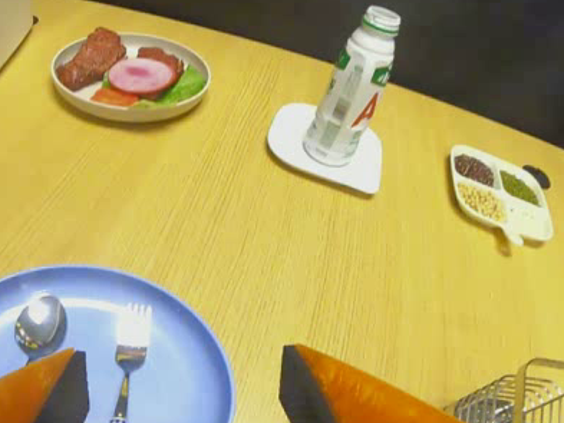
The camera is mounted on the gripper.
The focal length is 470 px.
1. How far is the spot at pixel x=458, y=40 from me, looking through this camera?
27.6 inches.
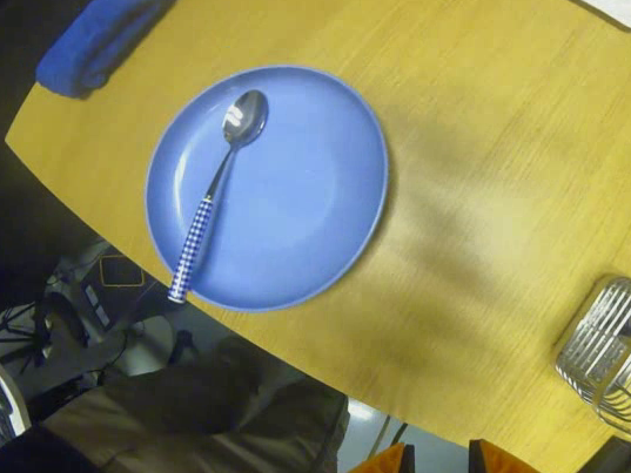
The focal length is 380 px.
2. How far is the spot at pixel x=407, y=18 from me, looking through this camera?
11.5 inches.
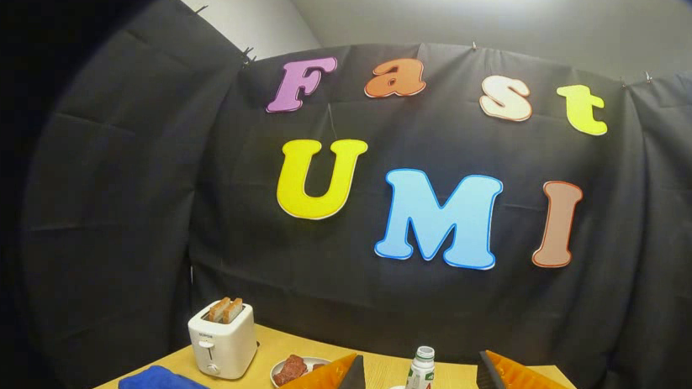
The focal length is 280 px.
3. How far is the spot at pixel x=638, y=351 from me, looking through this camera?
13.0 inches.
